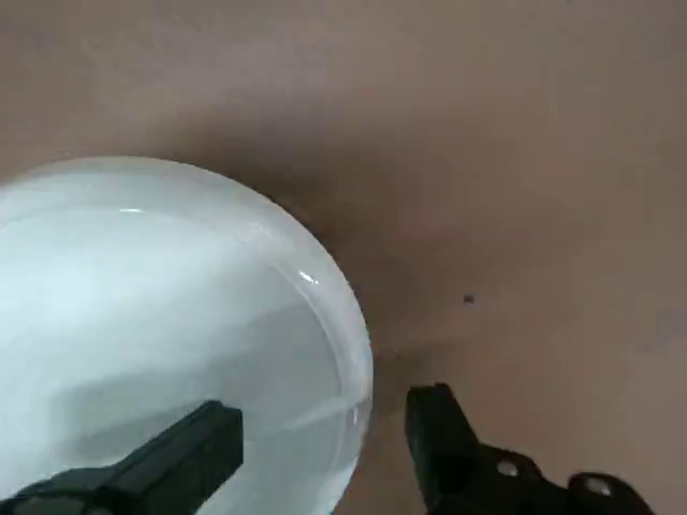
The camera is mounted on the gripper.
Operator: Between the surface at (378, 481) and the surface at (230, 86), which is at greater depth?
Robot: the surface at (378, 481)
